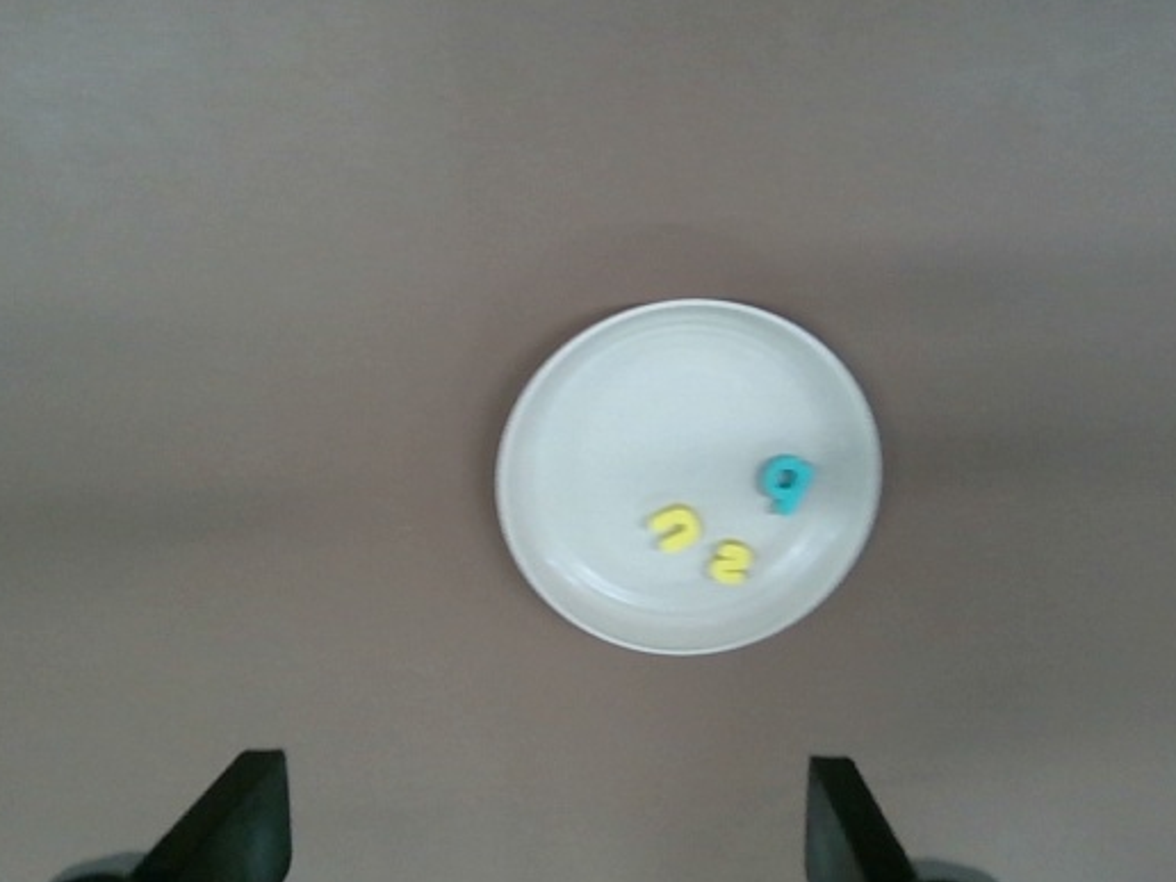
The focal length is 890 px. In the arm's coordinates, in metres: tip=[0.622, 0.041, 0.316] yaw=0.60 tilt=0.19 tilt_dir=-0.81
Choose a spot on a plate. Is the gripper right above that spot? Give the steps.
Plate: pixel (609, 395)
Where the gripper would land: (568, 395)
Offset right in the picture: about 0.021 m
Offset up in the picture: about -0.001 m
Picture right, in the arm's axes = (cos(yaw), sin(yaw)) = (cos(0.60), sin(0.60)) = (0.825, 0.565)
Picture up, in the arm's axes = (-sin(yaw), cos(yaw)) = (-0.565, 0.825)
Move = offset right * picture right + offset up * picture up = 0.021 * (0.825, 0.565) + (-0.001) * (-0.565, 0.825) = (0.018, 0.011) m
Goal = tip + move = (0.622, 0.041) + (0.018, 0.011) = (0.640, 0.052) m
Length of the move = sqrt(0.018^2 + 0.011^2) = 0.021 m
Lined up (within 0.02 m)? 0.021 >= 0.02, so no
